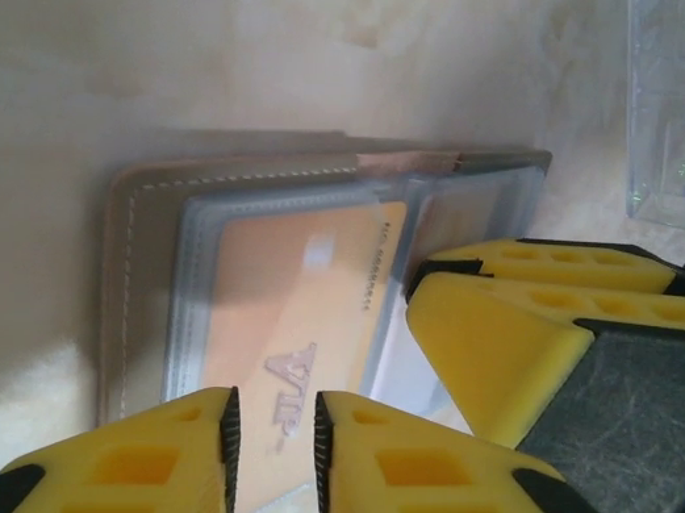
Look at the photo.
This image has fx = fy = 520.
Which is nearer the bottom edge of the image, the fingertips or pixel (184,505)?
pixel (184,505)
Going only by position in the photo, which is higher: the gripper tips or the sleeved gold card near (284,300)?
the sleeved gold card near (284,300)
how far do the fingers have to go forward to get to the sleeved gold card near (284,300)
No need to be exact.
~1 in
